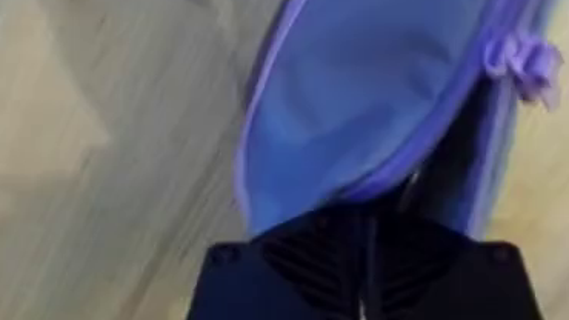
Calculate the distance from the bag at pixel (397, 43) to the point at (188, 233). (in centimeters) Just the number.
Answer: 14.3
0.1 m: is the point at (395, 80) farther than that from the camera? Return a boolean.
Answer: true
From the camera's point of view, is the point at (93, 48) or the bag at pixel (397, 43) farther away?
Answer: point at (93, 48)
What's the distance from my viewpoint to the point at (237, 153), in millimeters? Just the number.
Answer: 264
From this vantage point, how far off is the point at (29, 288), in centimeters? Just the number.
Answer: 27.5
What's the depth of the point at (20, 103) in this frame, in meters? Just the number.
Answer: 0.237
